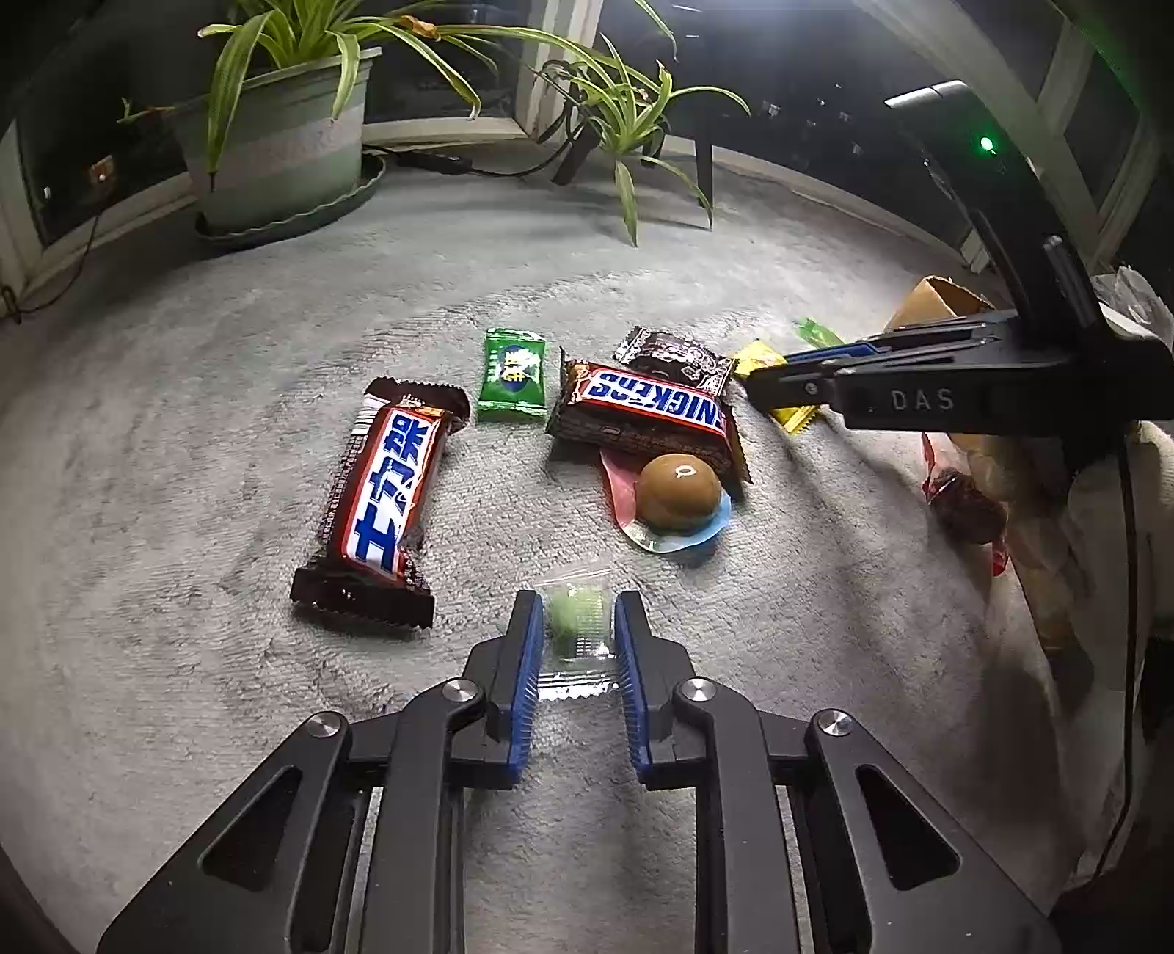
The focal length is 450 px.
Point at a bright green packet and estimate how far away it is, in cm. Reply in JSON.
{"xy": [511, 389], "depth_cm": 16.6}
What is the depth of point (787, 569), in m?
0.15
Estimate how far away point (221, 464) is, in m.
0.13
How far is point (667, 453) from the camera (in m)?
0.15
